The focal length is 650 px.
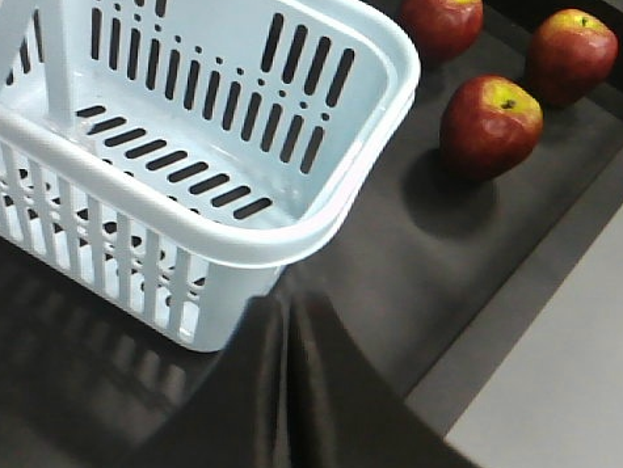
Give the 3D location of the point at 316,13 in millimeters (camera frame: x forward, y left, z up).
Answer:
(372, -4, 129)

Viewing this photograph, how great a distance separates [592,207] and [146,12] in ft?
1.064

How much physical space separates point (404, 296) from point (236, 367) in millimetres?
356

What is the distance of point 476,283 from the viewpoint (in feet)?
1.514

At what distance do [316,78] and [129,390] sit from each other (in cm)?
22.7

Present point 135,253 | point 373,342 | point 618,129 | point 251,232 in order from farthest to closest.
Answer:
1. point 618,129
2. point 373,342
3. point 135,253
4. point 251,232

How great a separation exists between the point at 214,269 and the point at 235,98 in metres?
0.208

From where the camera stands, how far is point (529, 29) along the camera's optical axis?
27.29 inches

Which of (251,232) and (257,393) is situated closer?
(257,393)

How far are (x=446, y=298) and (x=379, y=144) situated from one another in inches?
6.42

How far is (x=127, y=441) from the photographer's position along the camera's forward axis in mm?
339

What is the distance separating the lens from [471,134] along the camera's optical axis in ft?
1.565

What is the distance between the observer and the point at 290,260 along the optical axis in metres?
0.264

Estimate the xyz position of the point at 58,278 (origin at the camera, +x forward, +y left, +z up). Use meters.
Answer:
(0.380, 0.148, -0.026)

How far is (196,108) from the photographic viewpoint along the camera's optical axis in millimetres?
457

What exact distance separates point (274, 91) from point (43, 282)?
0.602 feet

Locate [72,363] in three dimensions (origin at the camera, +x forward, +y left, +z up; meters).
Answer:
(0.354, 0.128, -0.070)

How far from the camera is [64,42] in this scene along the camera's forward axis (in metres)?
0.230

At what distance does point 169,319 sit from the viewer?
34.9 centimetres

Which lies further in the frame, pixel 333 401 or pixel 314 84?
pixel 314 84

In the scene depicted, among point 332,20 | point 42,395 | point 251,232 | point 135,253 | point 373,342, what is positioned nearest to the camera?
point 251,232

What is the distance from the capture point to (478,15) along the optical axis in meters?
0.561
